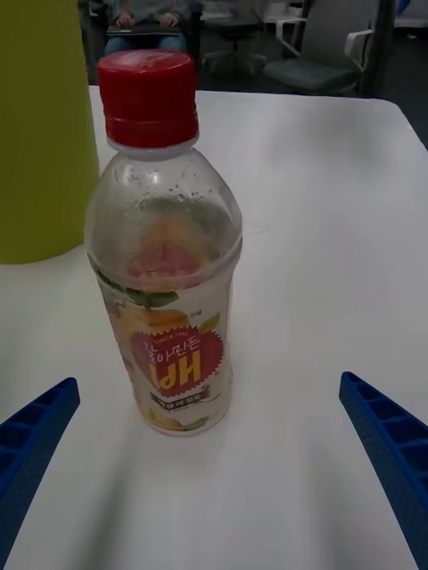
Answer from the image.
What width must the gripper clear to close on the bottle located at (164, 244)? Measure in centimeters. 6.4 cm
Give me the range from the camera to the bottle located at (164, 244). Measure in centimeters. 12.8 cm
